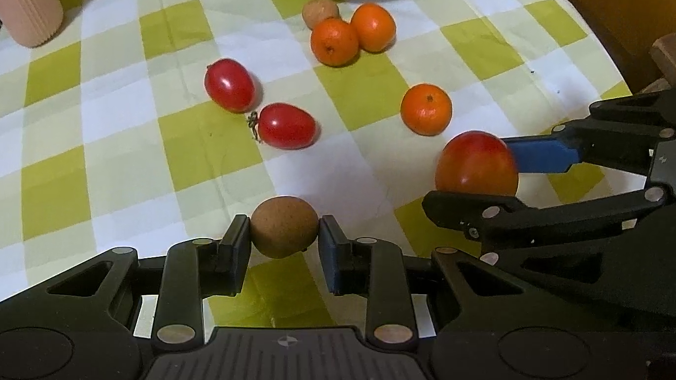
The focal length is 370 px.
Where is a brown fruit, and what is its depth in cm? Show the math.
Pixel: (284, 226)
Edge pixels: (273, 197), (294, 253)
Size in pixels = sqrt((294 - 273)**2 + (253 - 197)**2) = 60 px
Physical size ~ 2.5 cm
Distance = focal length * physical size / size in pixels = 370 * 2.5 / 60 = 15.4 cm
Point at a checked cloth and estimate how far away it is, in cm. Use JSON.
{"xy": [189, 44], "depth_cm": 27.2}
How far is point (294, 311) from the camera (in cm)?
17.4
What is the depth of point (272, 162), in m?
0.220
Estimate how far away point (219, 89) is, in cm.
22.3
